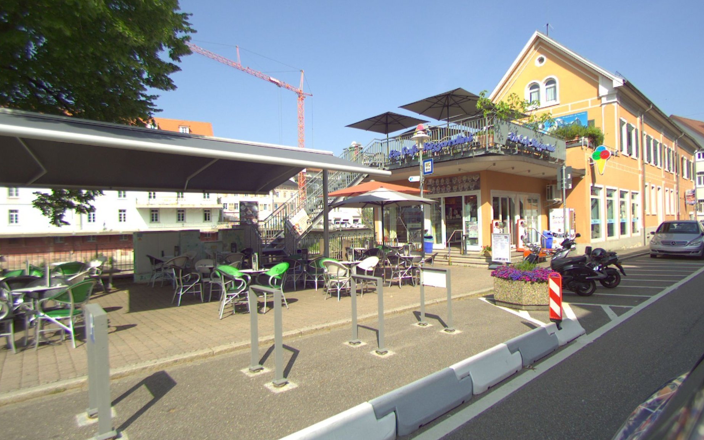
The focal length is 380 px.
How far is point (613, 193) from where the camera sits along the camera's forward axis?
20.2 m

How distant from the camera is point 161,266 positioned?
35.0 feet

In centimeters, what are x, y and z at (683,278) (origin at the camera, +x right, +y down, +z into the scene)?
(866, 148, 1003)

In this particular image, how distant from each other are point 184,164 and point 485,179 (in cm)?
1018

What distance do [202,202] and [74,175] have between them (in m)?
52.0

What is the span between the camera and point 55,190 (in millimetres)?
11138

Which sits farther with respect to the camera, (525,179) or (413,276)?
(525,179)

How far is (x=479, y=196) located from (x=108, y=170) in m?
11.7

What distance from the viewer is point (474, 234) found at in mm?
14437

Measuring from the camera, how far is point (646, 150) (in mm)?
24723

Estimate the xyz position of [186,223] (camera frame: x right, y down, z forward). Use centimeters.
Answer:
(-2507, 50, 5682)

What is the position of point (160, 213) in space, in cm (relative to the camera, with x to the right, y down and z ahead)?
(-2807, -87, 5522)

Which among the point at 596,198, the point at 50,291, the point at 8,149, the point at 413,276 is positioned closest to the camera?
the point at 50,291

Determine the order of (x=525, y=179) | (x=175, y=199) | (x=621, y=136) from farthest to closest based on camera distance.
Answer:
(x=175, y=199) > (x=621, y=136) > (x=525, y=179)

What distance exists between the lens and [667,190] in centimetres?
2783

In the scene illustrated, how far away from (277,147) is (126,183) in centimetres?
426

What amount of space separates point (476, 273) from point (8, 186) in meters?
12.2

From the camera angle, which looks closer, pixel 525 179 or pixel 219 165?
pixel 219 165

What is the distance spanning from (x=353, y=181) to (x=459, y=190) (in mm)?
4276

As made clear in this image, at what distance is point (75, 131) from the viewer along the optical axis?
5.32 metres

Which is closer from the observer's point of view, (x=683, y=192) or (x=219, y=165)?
(x=219, y=165)

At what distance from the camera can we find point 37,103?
848 cm

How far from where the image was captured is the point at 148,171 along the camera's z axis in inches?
362
